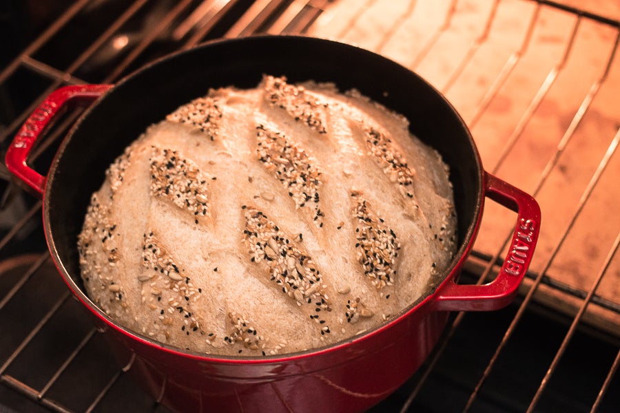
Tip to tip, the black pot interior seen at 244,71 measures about 239 millimetres.
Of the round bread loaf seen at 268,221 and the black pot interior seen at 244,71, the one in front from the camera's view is the round bread loaf.
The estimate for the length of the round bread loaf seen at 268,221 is 206 millimetres.
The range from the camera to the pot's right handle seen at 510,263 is 490 millimetres.
